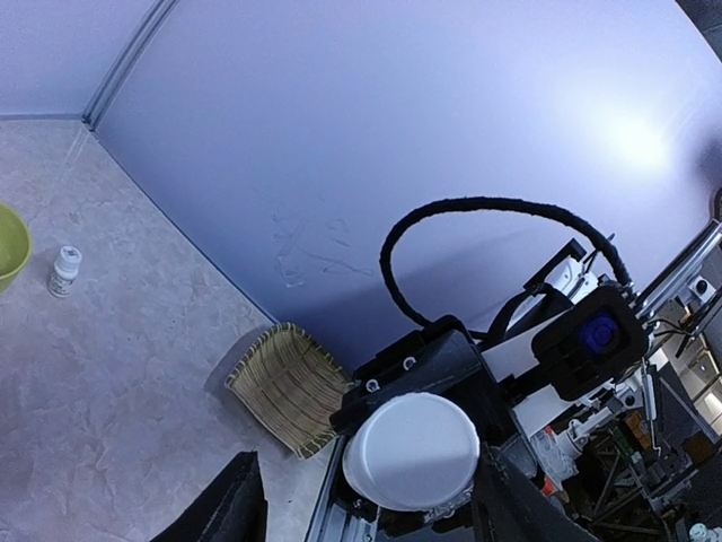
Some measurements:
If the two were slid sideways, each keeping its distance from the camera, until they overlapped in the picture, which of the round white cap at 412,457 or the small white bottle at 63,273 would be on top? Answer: The round white cap.
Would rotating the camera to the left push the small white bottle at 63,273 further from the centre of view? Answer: No.
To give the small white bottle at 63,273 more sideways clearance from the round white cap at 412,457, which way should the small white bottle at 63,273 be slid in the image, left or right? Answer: Left.
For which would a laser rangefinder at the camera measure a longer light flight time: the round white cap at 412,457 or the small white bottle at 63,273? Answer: The small white bottle.
